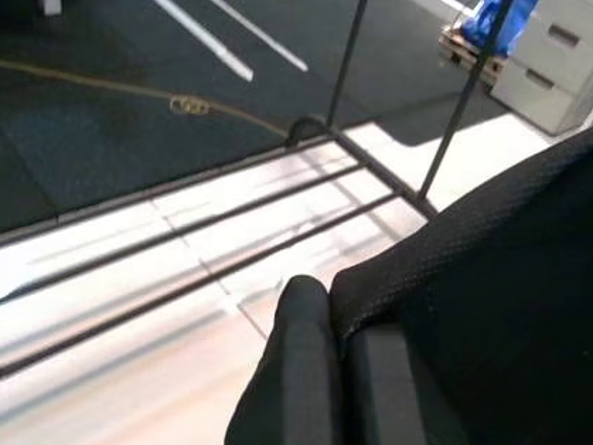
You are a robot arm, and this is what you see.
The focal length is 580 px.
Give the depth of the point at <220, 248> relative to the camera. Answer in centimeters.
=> 108.5 centimeters
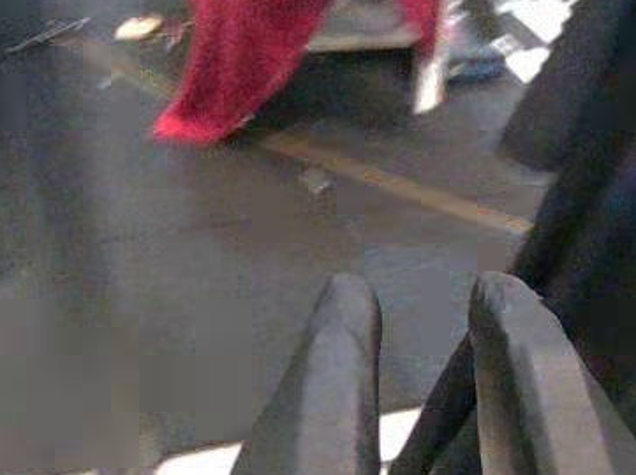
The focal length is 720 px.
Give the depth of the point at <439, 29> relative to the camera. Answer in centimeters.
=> 128.3 centimeters
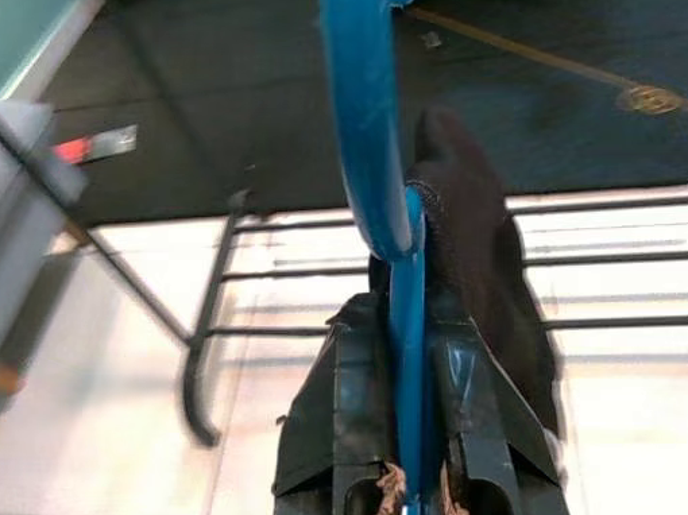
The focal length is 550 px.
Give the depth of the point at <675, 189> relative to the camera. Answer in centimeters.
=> 95.6 centimeters
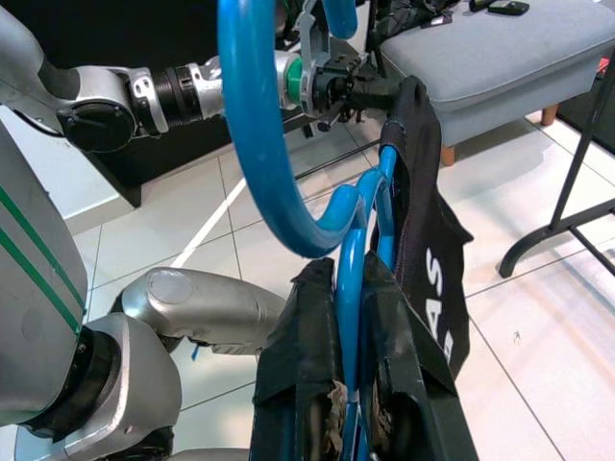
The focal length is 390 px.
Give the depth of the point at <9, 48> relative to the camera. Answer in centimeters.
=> 29.9 centimeters
